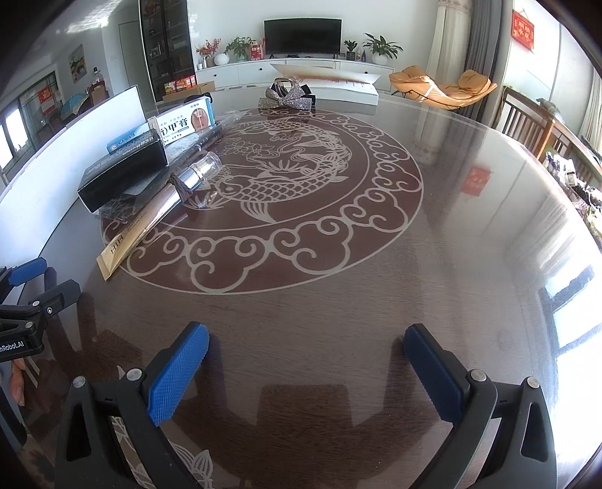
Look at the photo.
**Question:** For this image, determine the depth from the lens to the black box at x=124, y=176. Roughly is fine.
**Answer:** 0.17 meters.

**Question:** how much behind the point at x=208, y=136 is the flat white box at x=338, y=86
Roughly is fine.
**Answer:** 0.11 meters.

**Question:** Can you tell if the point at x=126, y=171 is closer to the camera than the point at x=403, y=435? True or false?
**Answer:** False.

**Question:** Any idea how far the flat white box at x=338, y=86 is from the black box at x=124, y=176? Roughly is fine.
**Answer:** 0.39 meters.

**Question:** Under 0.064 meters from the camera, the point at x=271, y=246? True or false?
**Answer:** False.

